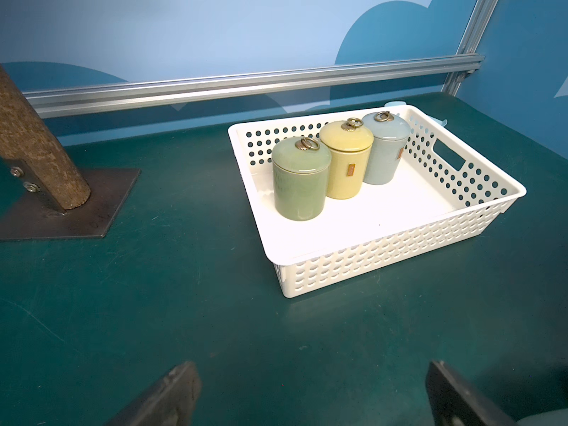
how much to move the arm left or right and up or down so it lines up with the pale blue canister at (389, 129)
right by 0.113m, up by 0.054m
What is the vertical displacement of the green canister at (302, 158) from the gripper axis in the end effector's frame?
up by 0.029m
how far is the green canister at (302, 158) in front of gripper along the direction its pointing
about 0.239m
Robot self-check: advance 0.6m in gripper direction; still short of the pale blue canister at (389, 129)? Write 1 for yes and 0 for no.
0
Where does the white perforated basket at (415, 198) sit laterally compared with the fingertips?
right by 0.170m
